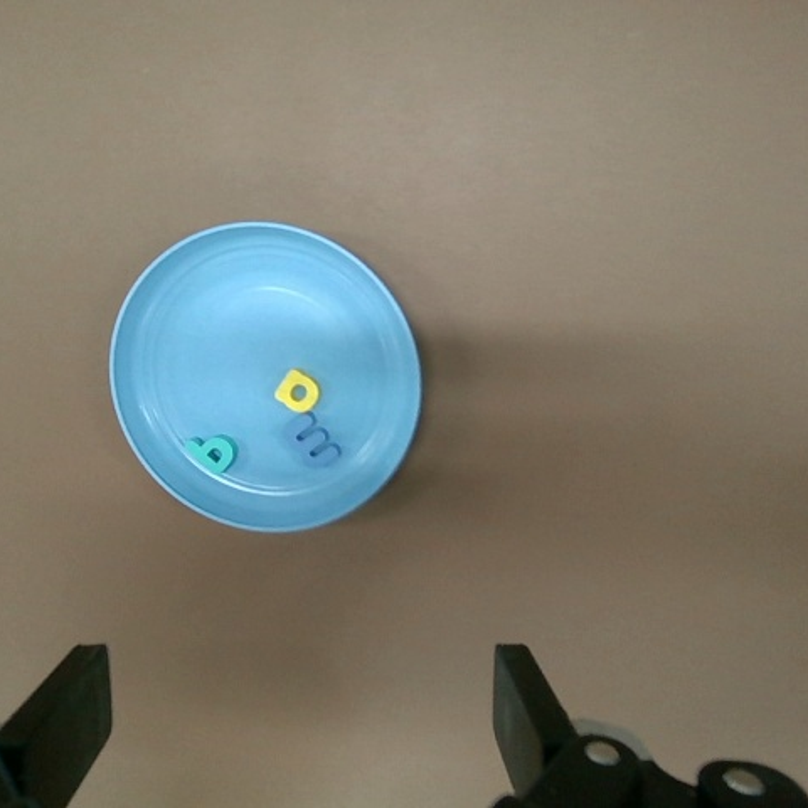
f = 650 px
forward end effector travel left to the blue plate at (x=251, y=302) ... 26.0 centimeters
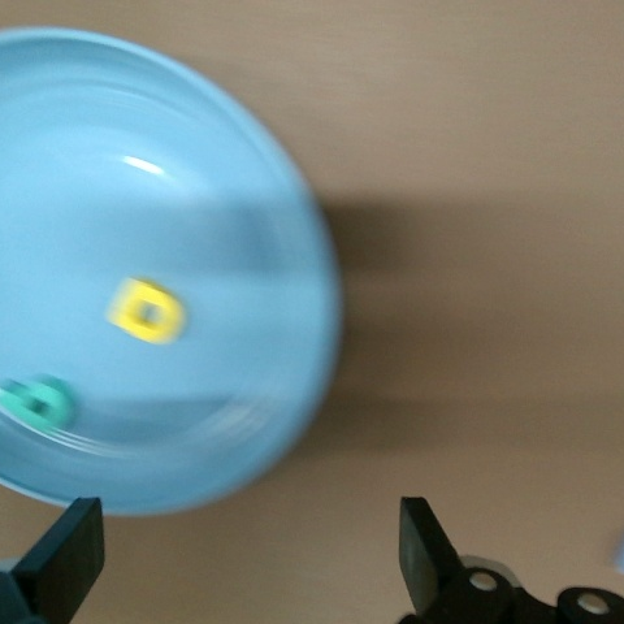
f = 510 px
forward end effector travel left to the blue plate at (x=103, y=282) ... 5.6 centimeters
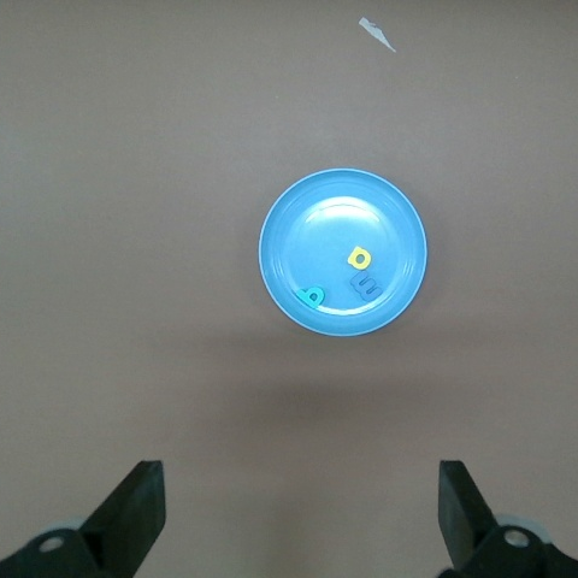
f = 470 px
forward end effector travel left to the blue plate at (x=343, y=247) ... 41.0 centimeters
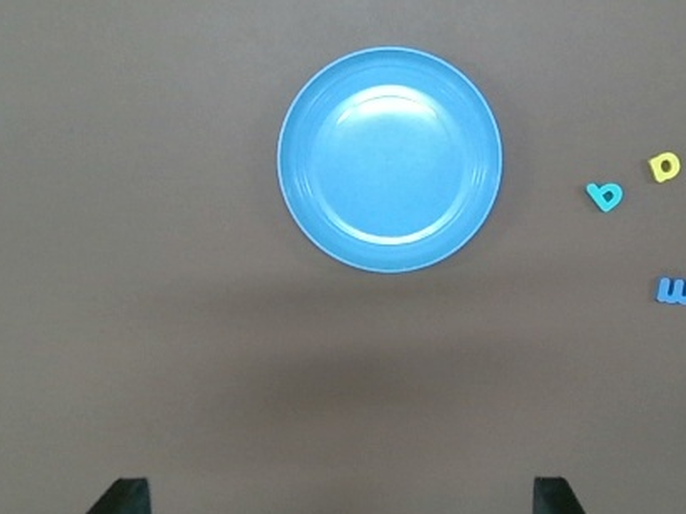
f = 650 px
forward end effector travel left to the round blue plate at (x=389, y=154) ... 43.5 centimeters
